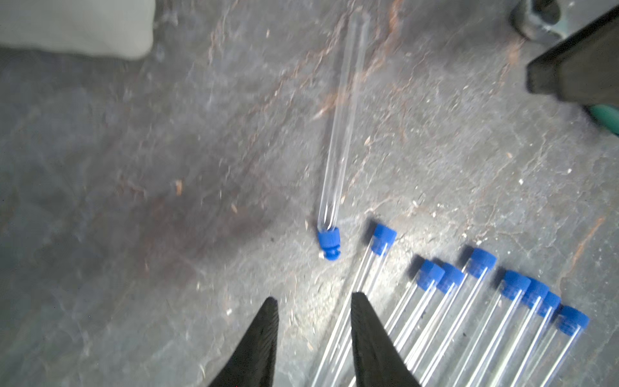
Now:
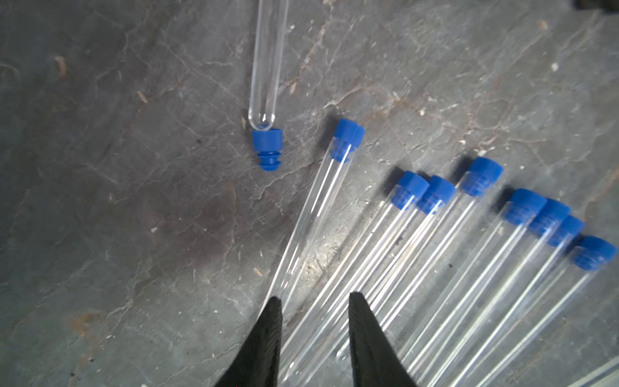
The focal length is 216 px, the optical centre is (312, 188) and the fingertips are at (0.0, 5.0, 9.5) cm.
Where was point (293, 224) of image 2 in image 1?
[341, 304]
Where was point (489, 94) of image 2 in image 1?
[479, 201]
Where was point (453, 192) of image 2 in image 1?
[462, 276]
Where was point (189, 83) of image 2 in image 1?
[269, 198]
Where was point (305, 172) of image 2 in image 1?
[350, 261]
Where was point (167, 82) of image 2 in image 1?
[253, 197]
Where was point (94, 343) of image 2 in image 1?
out of view
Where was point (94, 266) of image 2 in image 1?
[174, 347]
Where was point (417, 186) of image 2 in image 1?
[436, 273]
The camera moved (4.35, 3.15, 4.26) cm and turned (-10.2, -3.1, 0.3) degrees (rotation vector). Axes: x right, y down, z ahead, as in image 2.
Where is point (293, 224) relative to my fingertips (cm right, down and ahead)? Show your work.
Same point in image 1: (341, 304)
Lens distortion: small
Corrected for the turn = (341, 304) rotated by (10.2, 3.1, -0.3) degrees = (351, 259)
Parallax in x = 351 − 293 = 58 px
Pixels from centre = 351 − 312 = 39 px
Depth = (focal length × move right − pixels from centre × move ahead) / parallax = (216 × 4.35 − 39 × 4.26) / 58 = (939.6 − 166.14) / 58 = 773.46 / 58 = 13.3 cm
Right of the camera = (x − centre x) × depth / focal length = (293 − 312) × 13.3 / 216 = -1.2 cm
Down from the camera = (y − centre y) × depth / focal length = (224 − 188) × 13.3 / 216 = 2.2 cm
From the fingertips = (right, down, depth) − fingertips = (-1.2, 2.2, 13.3) − (0.0, 5.0, 9.5) = (-1.2, -2.8, 3.8) cm
If I closed now, would that point be between the fingertips? no
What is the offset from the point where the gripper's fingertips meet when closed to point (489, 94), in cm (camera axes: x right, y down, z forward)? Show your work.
Same point in image 1: (479, 201)
Lens distortion: small, but non-square pixels can throw off triangulation
Depth ≈ 13.2 cm
Right of the camera ≈ 10.9 cm
Down from the camera ≈ -5.4 cm
From the fingertips = (right, down, depth) − fingertips = (10.9, -5.4, 13.2) − (0.0, 5.0, 9.5) = (10.9, -10.4, 3.7) cm
If I closed now, would that point be between the fingertips? no
